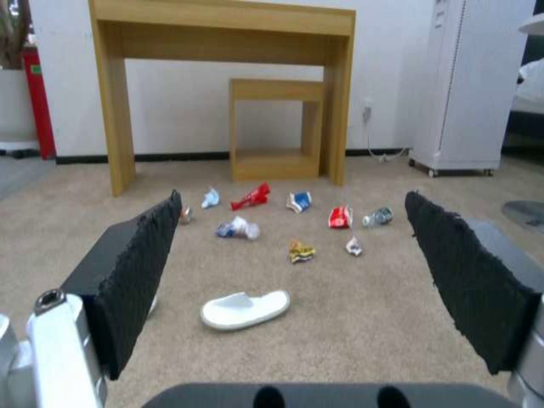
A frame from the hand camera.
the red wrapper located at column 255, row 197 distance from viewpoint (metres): 1.421
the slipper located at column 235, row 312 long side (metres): 0.254
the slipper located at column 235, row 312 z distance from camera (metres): 0.758
